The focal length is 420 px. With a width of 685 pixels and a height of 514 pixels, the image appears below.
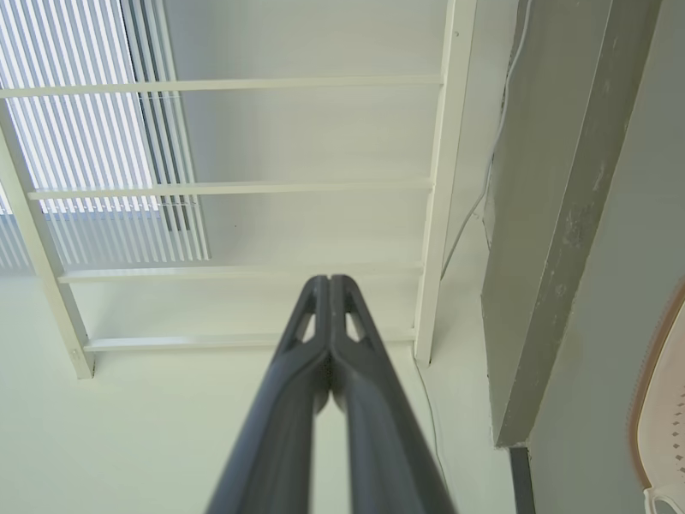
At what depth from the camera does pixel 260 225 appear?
1166mm

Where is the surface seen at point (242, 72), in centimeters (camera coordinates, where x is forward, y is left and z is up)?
(98.7, 23.9, 44.1)

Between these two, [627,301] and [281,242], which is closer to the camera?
[627,301]

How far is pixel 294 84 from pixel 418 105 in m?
0.403

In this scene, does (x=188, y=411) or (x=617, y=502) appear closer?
(x=617, y=502)

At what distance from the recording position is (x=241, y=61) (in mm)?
979

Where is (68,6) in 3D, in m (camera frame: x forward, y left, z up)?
(0.765, 0.533, 0.488)

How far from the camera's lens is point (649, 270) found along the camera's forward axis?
0.658 m

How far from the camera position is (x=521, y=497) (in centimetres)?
103.7

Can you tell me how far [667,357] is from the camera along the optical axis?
46.5 centimetres

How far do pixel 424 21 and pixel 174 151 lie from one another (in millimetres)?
642

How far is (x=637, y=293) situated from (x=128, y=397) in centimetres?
111.2

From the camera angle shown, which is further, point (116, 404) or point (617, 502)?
point (116, 404)

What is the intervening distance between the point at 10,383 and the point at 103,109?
763 millimetres

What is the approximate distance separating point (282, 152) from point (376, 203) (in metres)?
0.287

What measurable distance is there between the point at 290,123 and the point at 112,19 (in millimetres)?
442

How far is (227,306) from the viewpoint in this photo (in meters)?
1.110

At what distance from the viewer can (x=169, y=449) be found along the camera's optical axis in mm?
1004

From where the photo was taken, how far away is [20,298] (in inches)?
43.66

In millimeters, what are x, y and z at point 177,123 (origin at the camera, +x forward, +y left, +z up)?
(877, 353, 285)

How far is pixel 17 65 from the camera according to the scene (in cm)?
80.3
